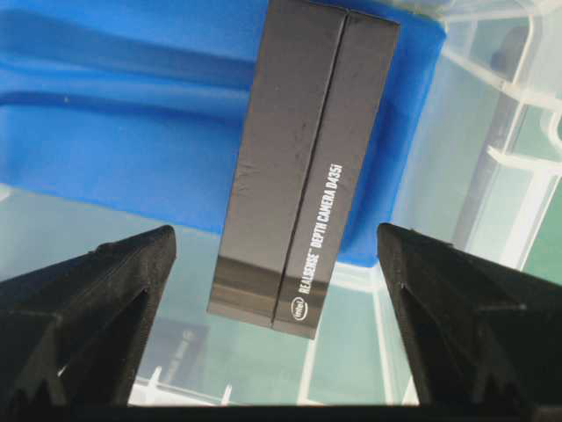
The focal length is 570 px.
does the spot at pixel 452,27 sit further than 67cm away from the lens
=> No
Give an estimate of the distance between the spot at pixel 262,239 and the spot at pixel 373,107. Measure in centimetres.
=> 7.4cm
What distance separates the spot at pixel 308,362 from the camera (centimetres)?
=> 31.4cm
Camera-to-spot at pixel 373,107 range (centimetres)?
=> 23.3cm
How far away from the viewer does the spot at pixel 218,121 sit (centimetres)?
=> 32.7cm
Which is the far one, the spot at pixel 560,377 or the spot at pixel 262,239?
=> The spot at pixel 262,239
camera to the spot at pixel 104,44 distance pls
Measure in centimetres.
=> 31.8cm
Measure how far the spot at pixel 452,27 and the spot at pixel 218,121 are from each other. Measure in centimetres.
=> 13.5cm
